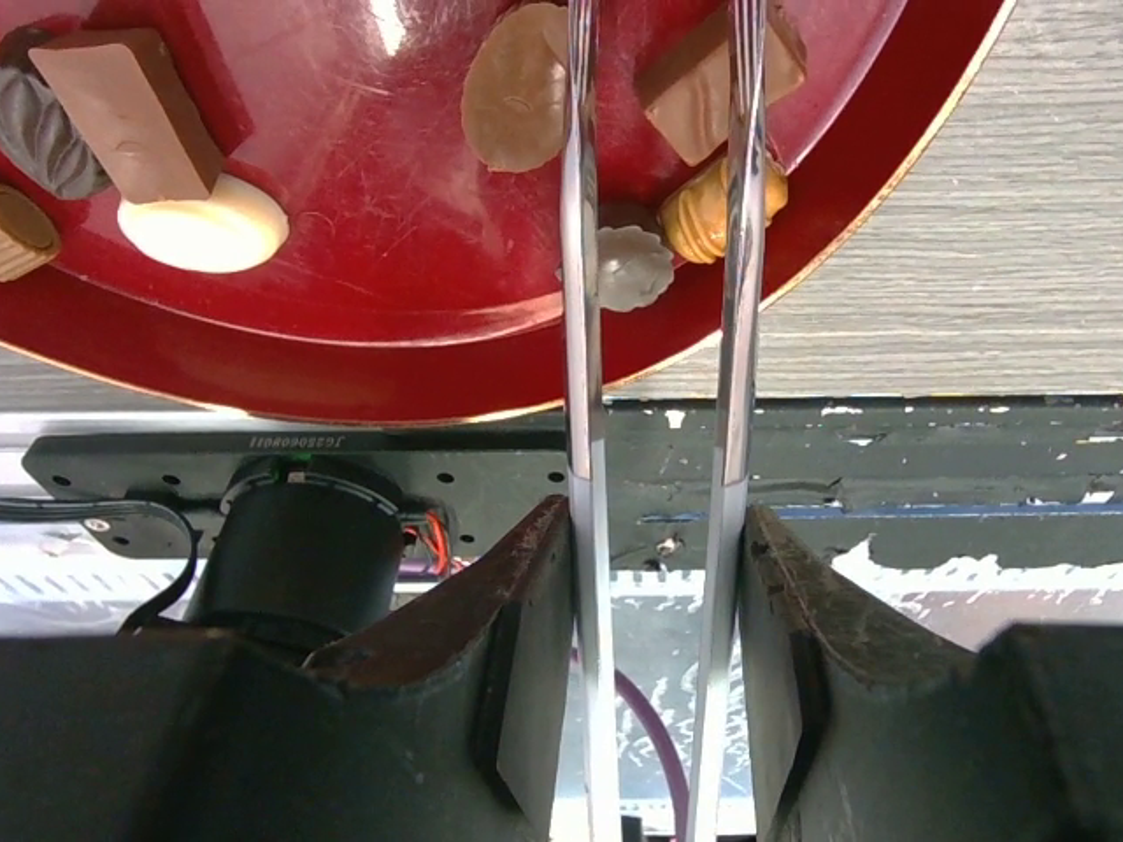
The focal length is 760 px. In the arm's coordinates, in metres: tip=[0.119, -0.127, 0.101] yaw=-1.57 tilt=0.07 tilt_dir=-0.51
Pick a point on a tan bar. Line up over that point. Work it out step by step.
Tan bar: pixel (128, 114)
Going straight down, the gripper lands at: (645, 295)
Error right in the picture ≈ -0.110 m
Error up in the picture ≈ 0.049 m
Picture right, in the arm's axes = (cos(yaw), sin(yaw)) = (cos(-1.57), sin(-1.57)) = (0.001, -1.000)
Picture up, in the arm's axes = (-sin(yaw), cos(yaw)) = (1.000, 0.001)
Move = error right * picture right + error up * picture up = -0.110 * (0.001, -1.000) + 0.049 * (1.000, 0.001) = (0.049, 0.110) m
New position = tip + move = (0.119, -0.127) + (0.049, 0.110) = (0.168, -0.017) m
Distance to move = sqrt(0.049^2 + 0.110^2) = 0.120 m
Lined up before moving (within 0.02 m)? 0.120 >= 0.02, so no
